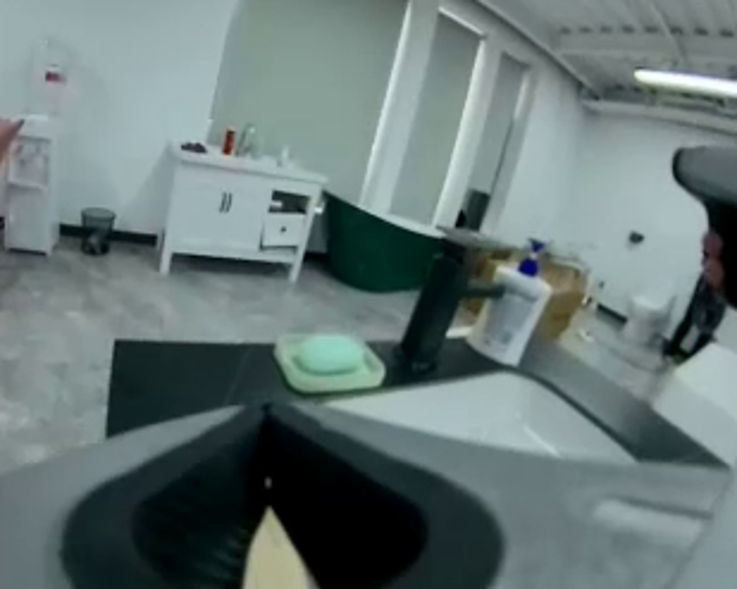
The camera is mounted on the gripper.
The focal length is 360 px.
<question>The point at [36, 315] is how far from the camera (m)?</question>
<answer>The depth is 1.12 m.</answer>
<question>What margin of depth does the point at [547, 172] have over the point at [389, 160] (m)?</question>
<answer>Close to 1.32 m.</answer>
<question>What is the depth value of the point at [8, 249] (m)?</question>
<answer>Estimated at 1.39 m.</answer>
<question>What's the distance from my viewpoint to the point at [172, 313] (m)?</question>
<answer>I'd estimate 1.60 m.</answer>
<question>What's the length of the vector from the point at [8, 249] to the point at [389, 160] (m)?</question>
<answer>Close to 2.92 m.</answer>
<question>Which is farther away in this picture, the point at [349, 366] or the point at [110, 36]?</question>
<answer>I'd go with the point at [110, 36].</answer>
